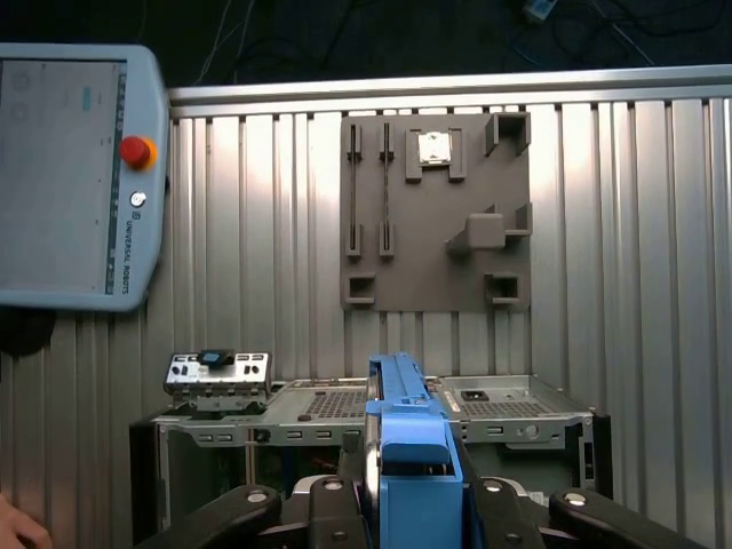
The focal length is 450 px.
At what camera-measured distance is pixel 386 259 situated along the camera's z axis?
1.643 ft

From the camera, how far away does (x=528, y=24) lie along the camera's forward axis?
132.5 cm

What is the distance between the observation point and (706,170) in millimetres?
491

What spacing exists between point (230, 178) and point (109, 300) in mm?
188

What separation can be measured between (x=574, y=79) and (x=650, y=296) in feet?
0.837

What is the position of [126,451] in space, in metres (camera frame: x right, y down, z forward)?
(-0.278, 0.199, 0.521)

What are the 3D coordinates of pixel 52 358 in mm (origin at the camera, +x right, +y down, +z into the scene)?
(-370, 92, 529)

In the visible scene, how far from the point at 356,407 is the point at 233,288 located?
22.2cm

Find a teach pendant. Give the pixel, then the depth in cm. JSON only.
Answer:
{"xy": [70, 170], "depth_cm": 50.1}

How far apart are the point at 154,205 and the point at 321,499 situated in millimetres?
464

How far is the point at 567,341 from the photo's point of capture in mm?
495

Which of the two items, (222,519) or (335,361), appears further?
(335,361)

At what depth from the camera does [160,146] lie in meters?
0.495

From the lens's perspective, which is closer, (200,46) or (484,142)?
(484,142)

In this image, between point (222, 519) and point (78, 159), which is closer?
point (222, 519)

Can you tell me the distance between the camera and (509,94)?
1.661 ft

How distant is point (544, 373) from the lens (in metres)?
0.495

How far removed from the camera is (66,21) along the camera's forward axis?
4.679 feet
